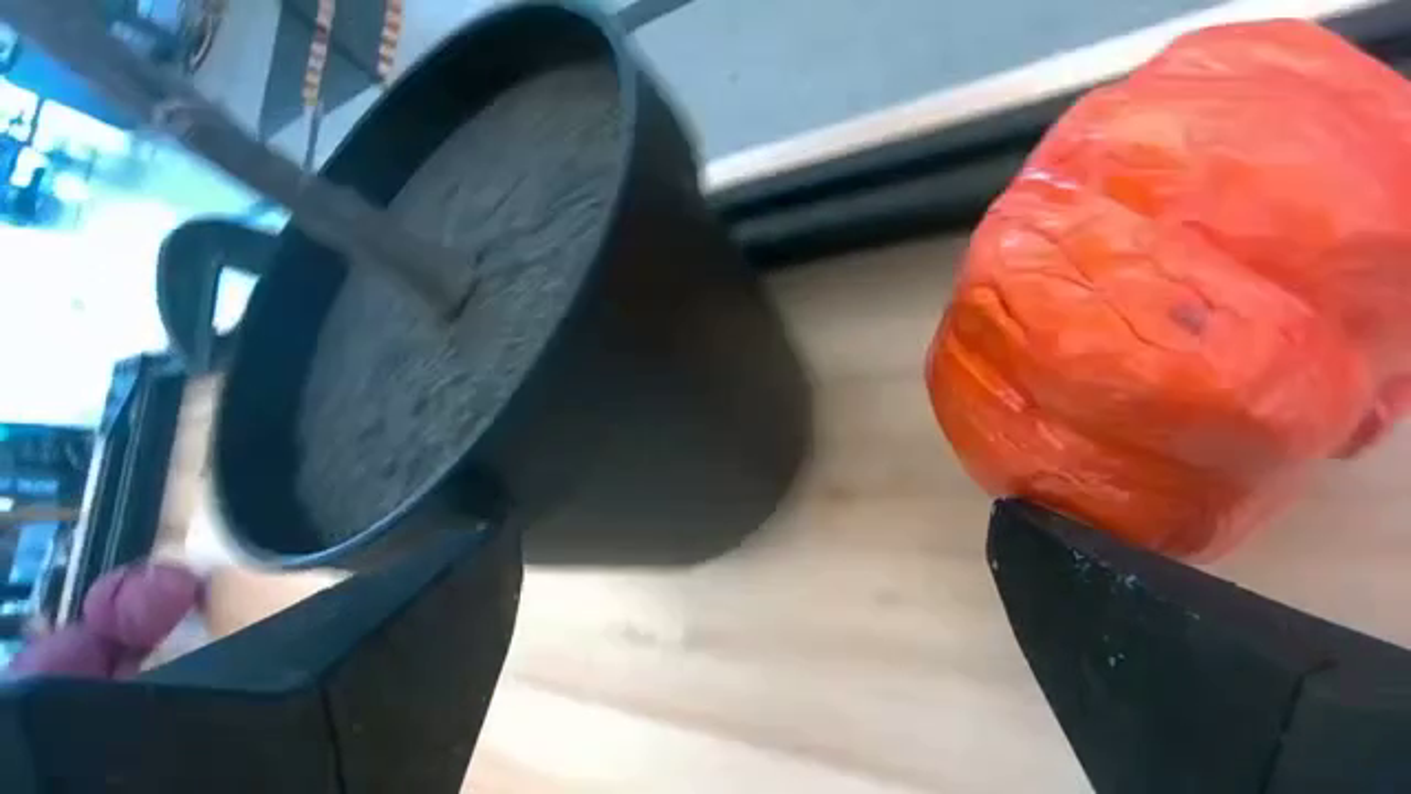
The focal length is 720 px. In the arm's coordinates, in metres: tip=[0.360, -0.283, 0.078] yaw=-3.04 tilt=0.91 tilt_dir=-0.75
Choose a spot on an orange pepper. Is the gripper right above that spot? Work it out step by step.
Orange pepper: pixel (1158, 376)
Spot straight below the gripper: (962, 551)
Gap right in the image ~ 0.052 m
Gap up in the image ~ 0.017 m
Image right, in the arm's axes = (cos(yaw), sin(yaw)) = (cos(-3.04), sin(-3.04)) = (-0.995, -0.101)
Image up, in the arm's axes = (-sin(yaw), cos(yaw)) = (0.101, -0.995)
Move = gap right * image right + gap up * image up = 0.052 * (-0.995, -0.101) + 0.017 * (0.101, -0.995) = (-0.050, -0.022) m
New position = tip + move = (0.360, -0.283) + (-0.050, -0.022) = (0.310, -0.305) m
Distance to move = sqrt((-0.050)**2 + (-0.022)**2) = 0.055 m
Lined up (within 0.02 m)? 0.055 >= 0.02, so no
